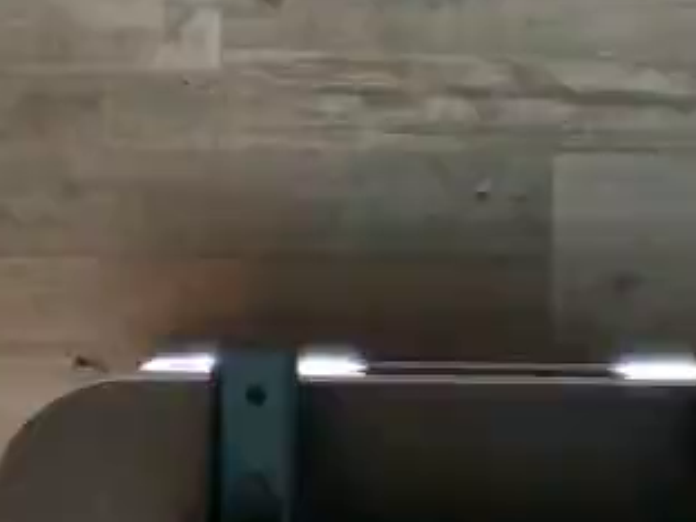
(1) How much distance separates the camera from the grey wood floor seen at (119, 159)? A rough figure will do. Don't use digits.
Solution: one hundred one centimetres
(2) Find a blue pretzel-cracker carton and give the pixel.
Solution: not in this picture
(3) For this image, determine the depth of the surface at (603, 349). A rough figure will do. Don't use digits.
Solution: ninety-nine centimetres
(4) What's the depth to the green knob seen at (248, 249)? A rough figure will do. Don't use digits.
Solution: not in view
